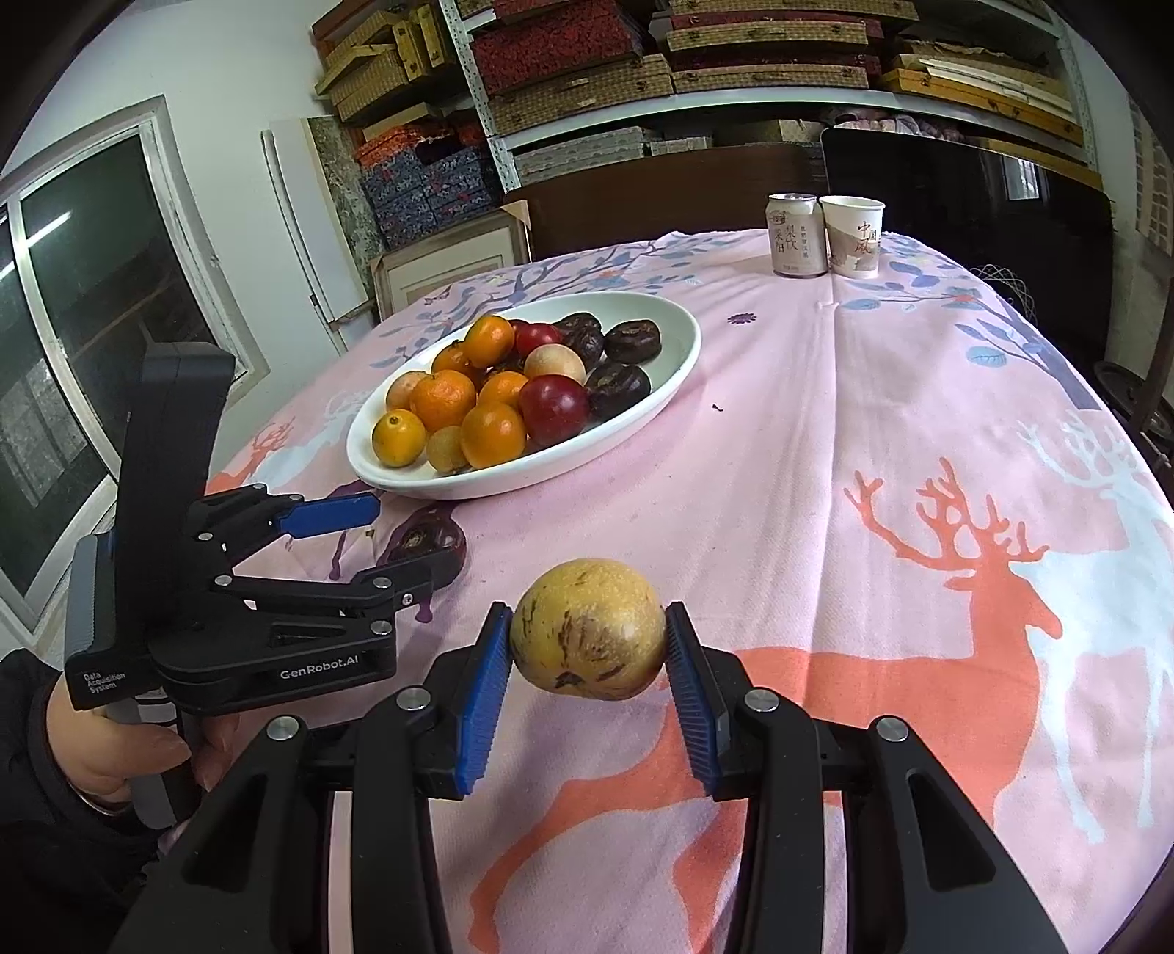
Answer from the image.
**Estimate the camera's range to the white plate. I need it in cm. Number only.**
21.0

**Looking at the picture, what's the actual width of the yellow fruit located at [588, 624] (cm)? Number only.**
3.8

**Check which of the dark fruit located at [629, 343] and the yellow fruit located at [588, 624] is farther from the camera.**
dark fruit

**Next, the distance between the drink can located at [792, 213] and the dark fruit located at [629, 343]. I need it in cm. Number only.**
26.4

